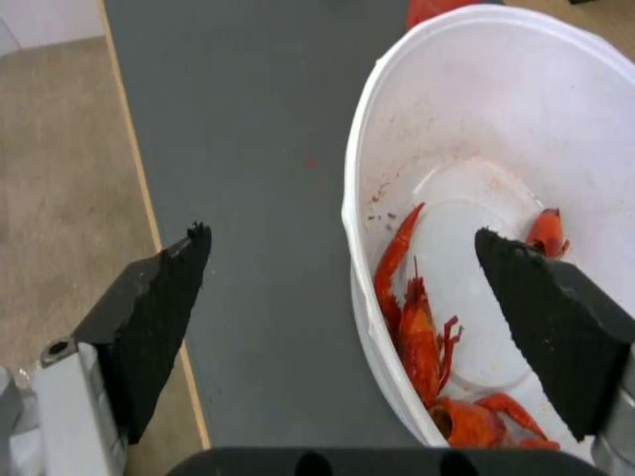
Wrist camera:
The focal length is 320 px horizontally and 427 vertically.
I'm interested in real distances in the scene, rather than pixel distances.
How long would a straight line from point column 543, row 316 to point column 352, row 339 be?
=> 0.144 m
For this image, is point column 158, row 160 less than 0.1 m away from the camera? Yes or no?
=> No
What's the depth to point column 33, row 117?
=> 1.062 m
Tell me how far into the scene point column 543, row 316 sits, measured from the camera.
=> 0.089 m
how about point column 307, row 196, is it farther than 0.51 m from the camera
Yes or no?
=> No
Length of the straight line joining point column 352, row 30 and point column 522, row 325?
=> 0.279 m
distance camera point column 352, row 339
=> 0.223 m
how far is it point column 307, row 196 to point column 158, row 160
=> 0.117 m
